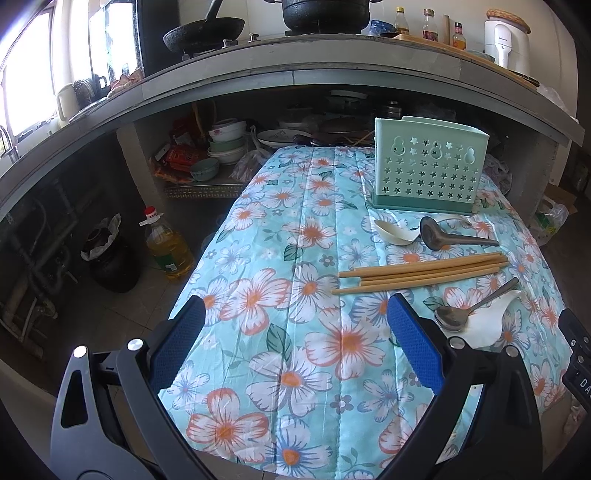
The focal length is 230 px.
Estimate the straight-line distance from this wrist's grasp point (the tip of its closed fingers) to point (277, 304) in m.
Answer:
0.093

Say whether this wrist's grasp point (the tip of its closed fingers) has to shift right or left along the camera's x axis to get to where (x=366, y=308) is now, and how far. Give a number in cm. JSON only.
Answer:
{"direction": "right", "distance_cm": 6.8}

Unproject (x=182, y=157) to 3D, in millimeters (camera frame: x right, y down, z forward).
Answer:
(-436, -296, 753)

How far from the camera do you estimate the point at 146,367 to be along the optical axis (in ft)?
0.184

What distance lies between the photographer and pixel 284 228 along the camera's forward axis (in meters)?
0.307

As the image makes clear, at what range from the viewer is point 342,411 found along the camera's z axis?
13.4 cm

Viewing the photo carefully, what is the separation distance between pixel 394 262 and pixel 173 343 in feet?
0.797

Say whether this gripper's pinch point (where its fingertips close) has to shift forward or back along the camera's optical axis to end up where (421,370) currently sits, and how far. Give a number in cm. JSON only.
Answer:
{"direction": "back", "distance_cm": 6.3}

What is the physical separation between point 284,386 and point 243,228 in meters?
0.214

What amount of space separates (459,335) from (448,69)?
487 mm

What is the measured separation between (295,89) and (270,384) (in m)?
0.991

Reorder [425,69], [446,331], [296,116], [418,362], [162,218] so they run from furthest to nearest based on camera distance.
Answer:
[296,116]
[162,218]
[425,69]
[446,331]
[418,362]

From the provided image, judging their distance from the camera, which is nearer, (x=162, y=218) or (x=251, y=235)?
(x=251, y=235)

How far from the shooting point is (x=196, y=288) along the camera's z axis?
0.247 metres

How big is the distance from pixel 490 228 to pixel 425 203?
0.127m

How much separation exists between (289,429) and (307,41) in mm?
574

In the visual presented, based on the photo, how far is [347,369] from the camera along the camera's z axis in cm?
16.0

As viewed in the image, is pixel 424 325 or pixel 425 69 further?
pixel 425 69

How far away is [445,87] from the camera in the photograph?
351mm

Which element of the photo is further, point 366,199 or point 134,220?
point 134,220

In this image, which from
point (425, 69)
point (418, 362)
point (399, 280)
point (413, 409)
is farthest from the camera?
point (425, 69)

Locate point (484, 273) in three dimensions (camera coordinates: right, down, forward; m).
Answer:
(0.237, 0.049, 0.212)

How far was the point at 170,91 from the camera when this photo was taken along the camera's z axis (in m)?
0.433

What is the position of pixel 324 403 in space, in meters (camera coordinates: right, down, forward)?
(0.022, 0.132, 0.141)

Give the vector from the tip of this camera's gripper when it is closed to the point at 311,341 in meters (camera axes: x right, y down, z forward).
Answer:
(0.013, 0.058, 0.052)

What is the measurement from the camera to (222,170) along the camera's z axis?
2.506ft

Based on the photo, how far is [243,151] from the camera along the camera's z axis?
0.782 meters
